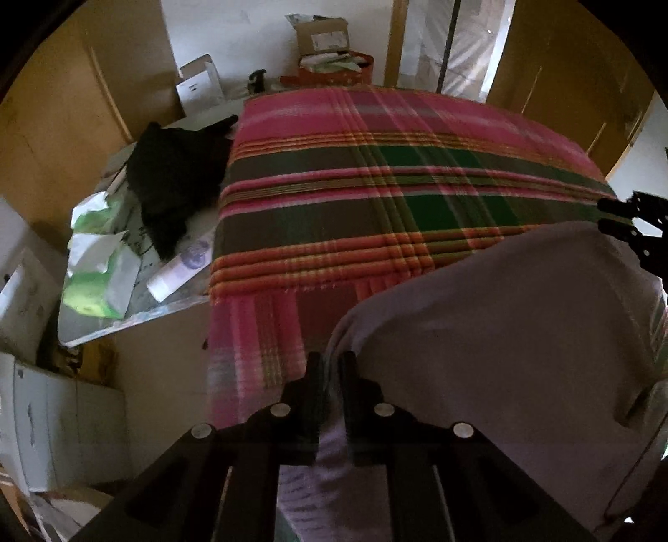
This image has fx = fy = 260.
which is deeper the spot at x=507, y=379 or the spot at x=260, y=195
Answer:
The spot at x=260, y=195
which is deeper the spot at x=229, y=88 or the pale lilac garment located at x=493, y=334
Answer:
The spot at x=229, y=88
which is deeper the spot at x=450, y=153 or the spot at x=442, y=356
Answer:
The spot at x=450, y=153
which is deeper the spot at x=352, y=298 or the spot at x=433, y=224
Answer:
The spot at x=433, y=224
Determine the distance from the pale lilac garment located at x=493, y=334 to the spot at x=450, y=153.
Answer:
193 millimeters
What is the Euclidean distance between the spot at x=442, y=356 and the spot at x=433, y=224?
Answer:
100 millimeters
